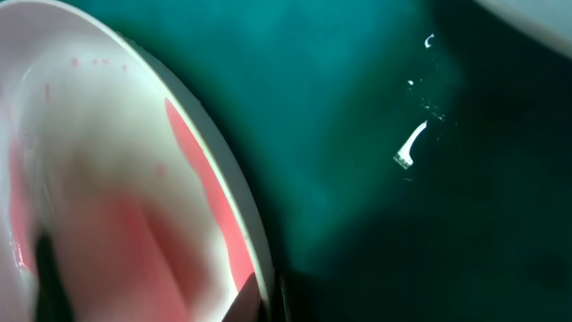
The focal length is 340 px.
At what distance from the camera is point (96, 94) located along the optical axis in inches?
5.14

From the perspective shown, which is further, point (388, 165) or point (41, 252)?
point (41, 252)

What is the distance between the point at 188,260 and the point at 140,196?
3.2 centimetres

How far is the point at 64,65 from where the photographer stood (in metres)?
0.14

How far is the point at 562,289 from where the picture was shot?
71 mm

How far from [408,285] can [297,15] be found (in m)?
0.07

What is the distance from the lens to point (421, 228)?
3.23 inches

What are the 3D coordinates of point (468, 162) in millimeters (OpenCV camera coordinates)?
(40, 0, 76)

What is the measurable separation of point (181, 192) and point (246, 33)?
0.192 ft

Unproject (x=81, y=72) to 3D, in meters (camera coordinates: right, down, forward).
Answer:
(-0.083, -0.036, 0.132)

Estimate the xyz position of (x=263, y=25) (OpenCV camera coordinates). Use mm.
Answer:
(-6, -37, 93)

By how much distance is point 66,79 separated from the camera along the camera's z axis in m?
0.14

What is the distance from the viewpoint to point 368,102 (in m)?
0.08

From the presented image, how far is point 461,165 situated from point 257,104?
5.5 centimetres

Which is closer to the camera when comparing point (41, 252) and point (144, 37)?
point (144, 37)

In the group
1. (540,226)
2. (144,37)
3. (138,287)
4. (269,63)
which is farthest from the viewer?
(138,287)

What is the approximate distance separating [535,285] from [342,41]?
70 mm

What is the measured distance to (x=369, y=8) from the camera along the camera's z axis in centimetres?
8.0

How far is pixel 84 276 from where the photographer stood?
15.6 centimetres

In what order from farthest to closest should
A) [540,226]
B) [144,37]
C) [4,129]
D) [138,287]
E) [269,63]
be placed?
[4,129] → [138,287] → [144,37] → [269,63] → [540,226]

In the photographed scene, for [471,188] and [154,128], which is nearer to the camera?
[471,188]

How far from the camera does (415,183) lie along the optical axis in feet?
0.27
